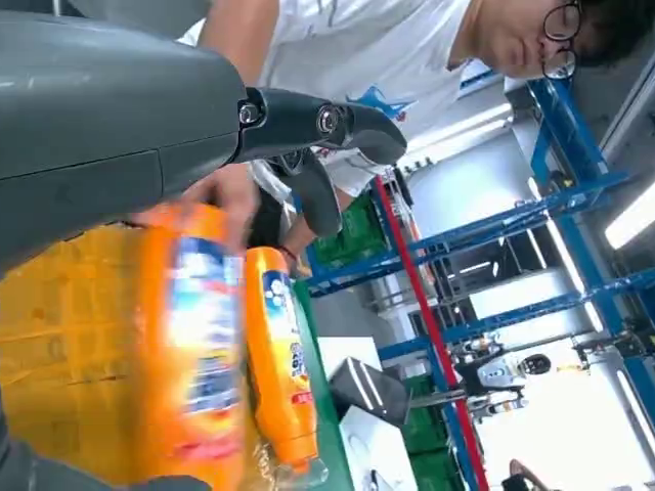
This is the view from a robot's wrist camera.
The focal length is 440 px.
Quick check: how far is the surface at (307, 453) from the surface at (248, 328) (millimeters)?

166

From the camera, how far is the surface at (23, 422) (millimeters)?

255

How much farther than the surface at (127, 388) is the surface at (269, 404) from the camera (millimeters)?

158

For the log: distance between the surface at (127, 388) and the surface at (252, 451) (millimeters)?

207

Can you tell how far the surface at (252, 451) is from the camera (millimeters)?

499

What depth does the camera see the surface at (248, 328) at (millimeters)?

519

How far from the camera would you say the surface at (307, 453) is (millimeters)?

522

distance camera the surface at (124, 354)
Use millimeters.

357

